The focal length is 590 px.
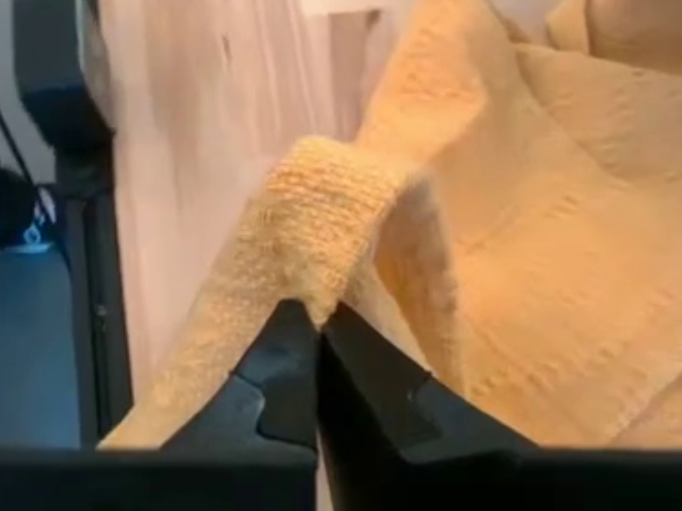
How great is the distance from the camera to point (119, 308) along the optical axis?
0.224m

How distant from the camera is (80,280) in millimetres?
225

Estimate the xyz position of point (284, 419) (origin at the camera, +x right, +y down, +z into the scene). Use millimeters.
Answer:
(-6, 17, 63)

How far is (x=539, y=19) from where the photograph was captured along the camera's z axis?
305 mm

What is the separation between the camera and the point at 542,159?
26.1 centimetres

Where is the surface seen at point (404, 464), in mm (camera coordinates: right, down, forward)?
(6, 21, 62)

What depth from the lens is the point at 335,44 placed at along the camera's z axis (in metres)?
0.280

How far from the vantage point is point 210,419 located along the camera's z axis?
62 mm

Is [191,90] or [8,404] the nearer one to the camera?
[191,90]

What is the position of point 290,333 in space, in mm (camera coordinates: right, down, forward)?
(-8, 11, 86)

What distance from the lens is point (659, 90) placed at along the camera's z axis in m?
0.263

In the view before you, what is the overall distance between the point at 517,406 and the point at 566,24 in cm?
18.7

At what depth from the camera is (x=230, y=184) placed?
0.815 ft

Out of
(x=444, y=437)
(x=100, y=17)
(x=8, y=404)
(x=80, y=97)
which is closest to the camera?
(x=444, y=437)

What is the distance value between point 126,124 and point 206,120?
3.5 centimetres

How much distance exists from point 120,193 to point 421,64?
5.53 inches

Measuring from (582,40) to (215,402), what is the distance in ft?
0.924

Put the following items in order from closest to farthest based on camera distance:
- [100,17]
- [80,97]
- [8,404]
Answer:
[80,97] < [100,17] < [8,404]

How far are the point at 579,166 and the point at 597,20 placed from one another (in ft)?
0.258

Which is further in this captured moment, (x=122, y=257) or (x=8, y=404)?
(x=8, y=404)

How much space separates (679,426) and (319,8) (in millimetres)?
232

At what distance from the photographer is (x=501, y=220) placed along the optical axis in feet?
0.813
